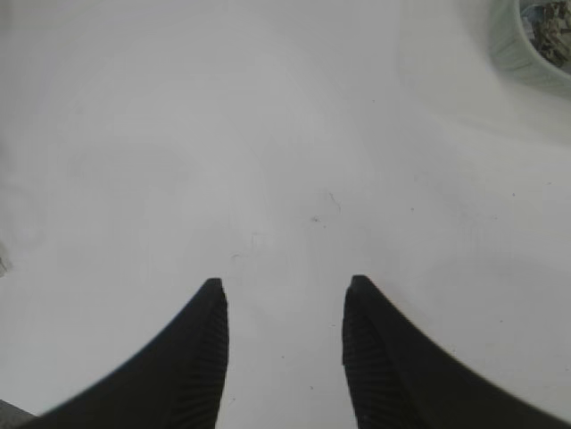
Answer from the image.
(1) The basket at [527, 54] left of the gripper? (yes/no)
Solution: No
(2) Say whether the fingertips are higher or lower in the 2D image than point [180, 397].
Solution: Higher
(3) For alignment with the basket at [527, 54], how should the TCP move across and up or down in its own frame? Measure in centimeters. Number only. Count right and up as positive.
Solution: [10.4, 5.1]
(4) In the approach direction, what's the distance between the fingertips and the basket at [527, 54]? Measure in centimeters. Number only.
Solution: 9.0
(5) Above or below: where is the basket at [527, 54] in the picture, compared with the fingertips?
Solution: Above
